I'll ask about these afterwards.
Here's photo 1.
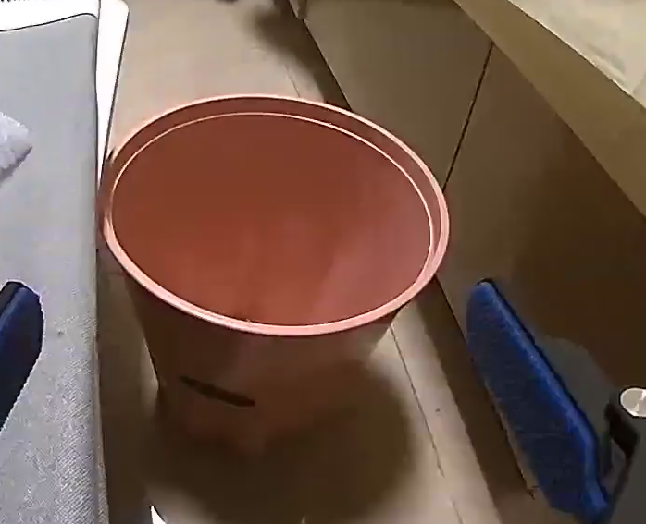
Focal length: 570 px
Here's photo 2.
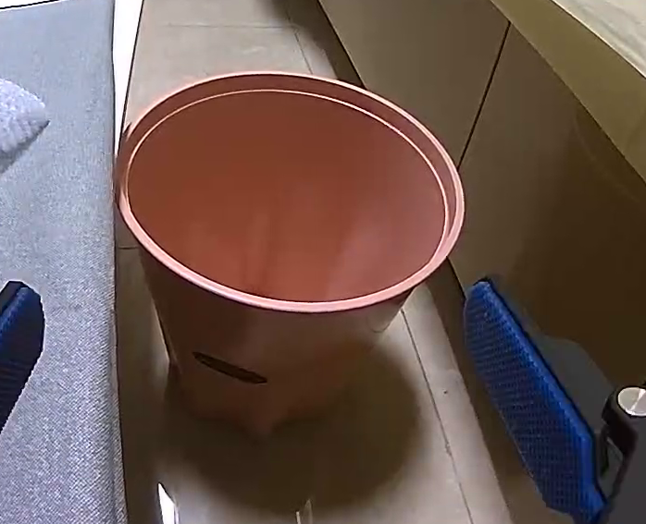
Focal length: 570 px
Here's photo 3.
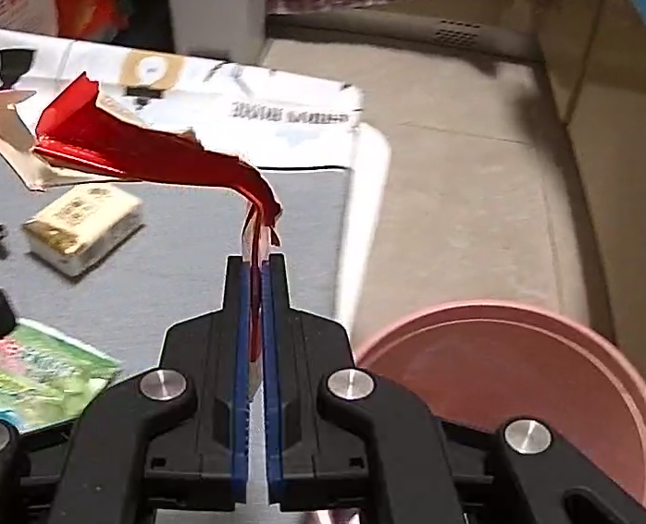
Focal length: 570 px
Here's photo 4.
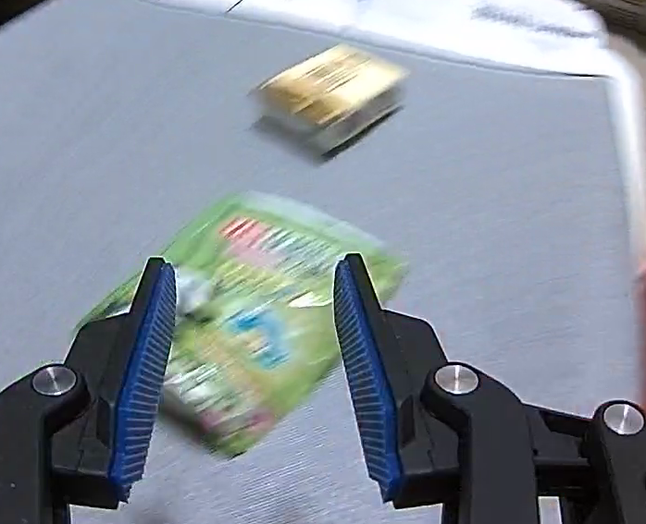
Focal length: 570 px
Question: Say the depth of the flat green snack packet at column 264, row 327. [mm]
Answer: Its depth is about 225 mm.

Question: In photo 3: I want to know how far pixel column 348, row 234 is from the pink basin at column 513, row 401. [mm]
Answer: Looks like 216 mm.

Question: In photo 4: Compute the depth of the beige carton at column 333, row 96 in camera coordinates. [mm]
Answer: It's about 302 mm away.

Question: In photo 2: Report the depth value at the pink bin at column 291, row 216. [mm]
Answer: Roughly 563 mm.

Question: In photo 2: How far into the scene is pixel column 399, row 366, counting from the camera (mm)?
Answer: Maybe 639 mm.

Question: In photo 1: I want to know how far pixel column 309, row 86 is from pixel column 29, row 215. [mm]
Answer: 837 mm

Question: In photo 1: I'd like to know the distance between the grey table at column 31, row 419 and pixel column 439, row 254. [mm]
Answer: Somewhere around 270 mm.

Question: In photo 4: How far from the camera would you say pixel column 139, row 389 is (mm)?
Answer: Roughly 85 mm from the viewpoint.

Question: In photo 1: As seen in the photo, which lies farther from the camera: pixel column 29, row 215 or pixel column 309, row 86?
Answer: Pixel column 309, row 86, it's more distant.

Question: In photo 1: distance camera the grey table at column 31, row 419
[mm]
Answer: Estimated at 204 mm.

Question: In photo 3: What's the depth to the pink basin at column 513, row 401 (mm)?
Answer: That's 470 mm.

